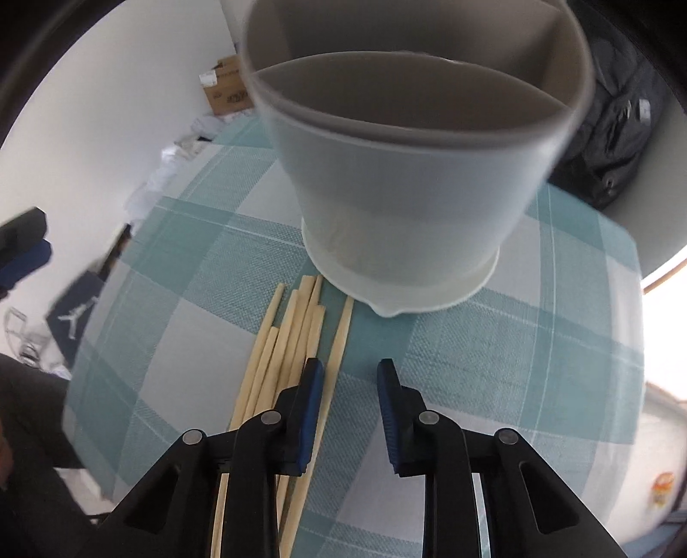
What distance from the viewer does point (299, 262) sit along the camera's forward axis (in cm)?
15.4

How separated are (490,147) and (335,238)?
0.217 ft

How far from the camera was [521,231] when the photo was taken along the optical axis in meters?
0.157

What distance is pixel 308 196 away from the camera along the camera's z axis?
0.083 metres

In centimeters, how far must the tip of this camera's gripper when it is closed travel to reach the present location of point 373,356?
1.2

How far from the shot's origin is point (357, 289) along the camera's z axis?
4.86 inches

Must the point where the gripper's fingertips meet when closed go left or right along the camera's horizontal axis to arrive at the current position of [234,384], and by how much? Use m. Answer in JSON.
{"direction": "left", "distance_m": 0.064}

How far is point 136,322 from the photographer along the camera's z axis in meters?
0.142

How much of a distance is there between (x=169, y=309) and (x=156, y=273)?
0.037 meters

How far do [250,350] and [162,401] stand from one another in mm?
71

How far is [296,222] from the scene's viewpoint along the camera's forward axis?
16.6cm

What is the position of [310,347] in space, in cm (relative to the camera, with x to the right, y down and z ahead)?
(-2.1, 2.5, 13.2)

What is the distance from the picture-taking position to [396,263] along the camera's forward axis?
0.320 feet

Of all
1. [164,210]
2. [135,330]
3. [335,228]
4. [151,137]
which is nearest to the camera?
[335,228]

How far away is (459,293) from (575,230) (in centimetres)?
14.7

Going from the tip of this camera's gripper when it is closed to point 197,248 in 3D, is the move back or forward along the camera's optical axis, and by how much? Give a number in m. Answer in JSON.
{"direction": "forward", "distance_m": 0.033}

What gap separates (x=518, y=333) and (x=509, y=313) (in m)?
0.013

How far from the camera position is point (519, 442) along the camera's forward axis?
0.061 metres

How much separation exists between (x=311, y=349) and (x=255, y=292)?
49 mm

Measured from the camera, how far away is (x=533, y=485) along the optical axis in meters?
0.046

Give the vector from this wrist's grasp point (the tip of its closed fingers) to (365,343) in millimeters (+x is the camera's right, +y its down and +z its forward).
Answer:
(6, -13, 5)

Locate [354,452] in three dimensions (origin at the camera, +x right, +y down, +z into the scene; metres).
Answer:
(0.001, 0.075, 0.112)

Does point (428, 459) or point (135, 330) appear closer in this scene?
point (428, 459)

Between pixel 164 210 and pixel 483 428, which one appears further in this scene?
pixel 164 210

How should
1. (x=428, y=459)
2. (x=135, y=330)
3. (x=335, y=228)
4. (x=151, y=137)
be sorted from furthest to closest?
(x=151, y=137), (x=135, y=330), (x=335, y=228), (x=428, y=459)

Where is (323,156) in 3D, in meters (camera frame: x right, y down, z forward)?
(-0.007, -0.035, 0.059)
